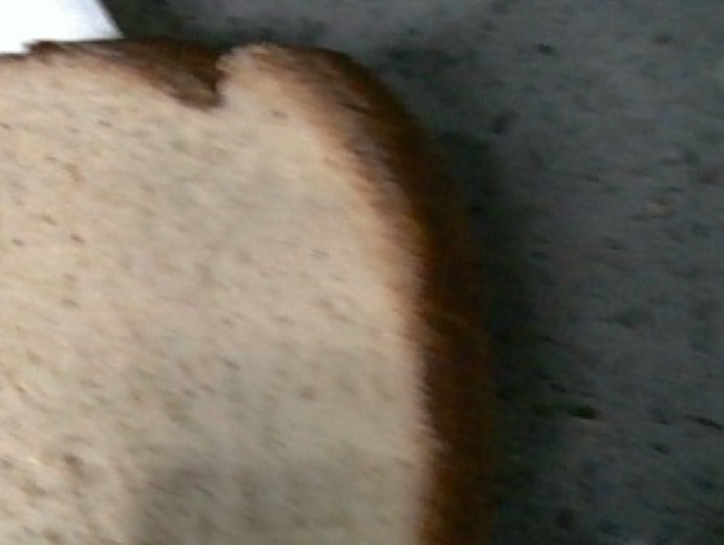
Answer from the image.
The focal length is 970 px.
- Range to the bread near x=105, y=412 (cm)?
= 12.5
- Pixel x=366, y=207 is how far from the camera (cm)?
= 10.6
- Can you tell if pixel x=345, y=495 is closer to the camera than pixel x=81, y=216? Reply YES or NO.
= YES.
